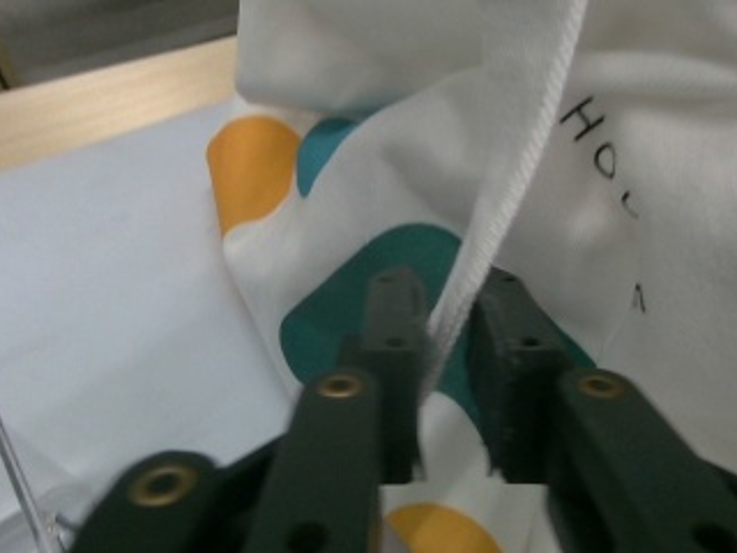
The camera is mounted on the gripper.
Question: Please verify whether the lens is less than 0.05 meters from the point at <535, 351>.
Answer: no

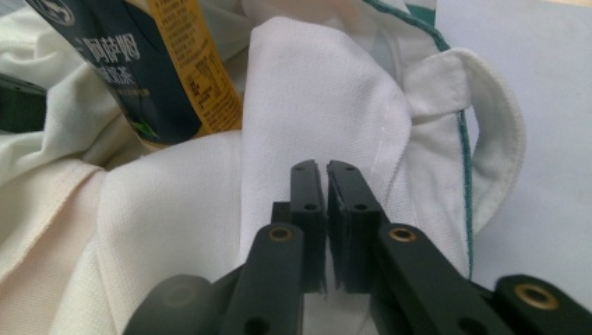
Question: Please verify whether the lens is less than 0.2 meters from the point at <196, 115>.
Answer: yes

